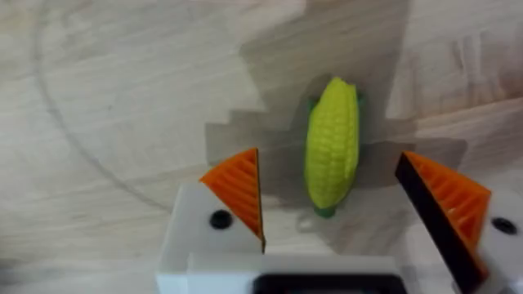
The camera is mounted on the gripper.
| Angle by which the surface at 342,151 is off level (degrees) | 8 |
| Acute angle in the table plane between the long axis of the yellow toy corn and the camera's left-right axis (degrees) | 90 |
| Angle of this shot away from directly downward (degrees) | 27 |
